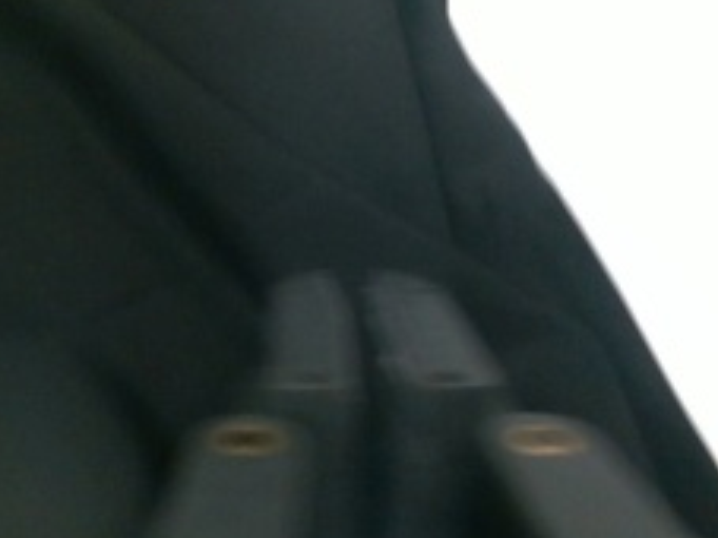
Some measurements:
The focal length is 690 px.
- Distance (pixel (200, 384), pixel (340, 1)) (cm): 10.3
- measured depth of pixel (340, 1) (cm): 17.9
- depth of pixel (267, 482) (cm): 6.4
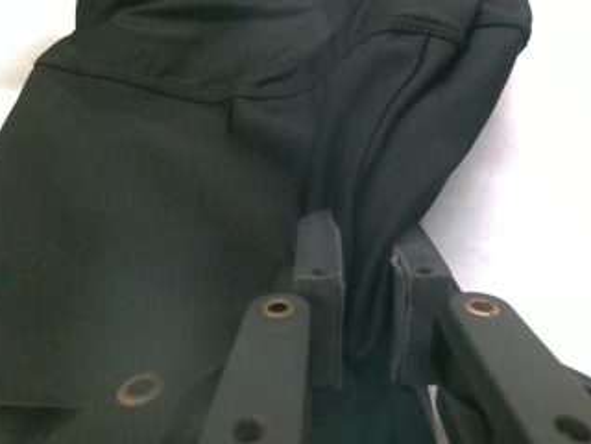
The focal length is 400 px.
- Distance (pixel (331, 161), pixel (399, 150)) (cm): 2.4
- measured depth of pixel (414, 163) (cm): 10.3
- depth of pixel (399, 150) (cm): 10.6
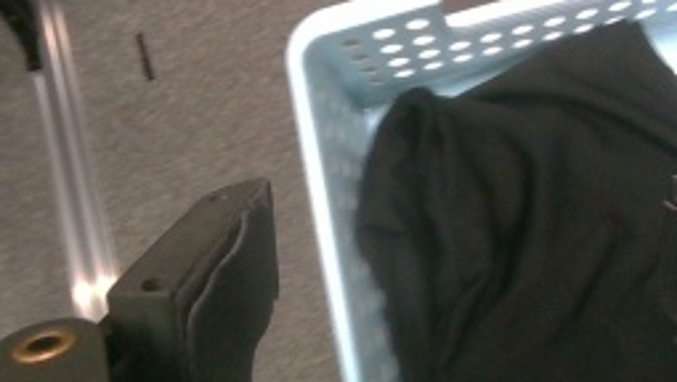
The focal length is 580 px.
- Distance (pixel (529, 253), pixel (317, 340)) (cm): 76.4
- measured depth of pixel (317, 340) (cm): 97.6
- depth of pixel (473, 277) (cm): 25.1
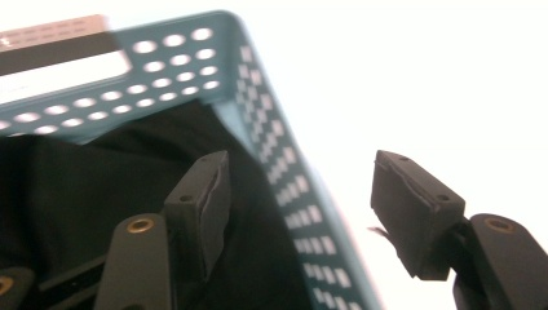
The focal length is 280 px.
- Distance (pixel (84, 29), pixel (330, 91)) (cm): 17.1
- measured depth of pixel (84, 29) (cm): 12.5
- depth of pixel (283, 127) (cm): 13.3
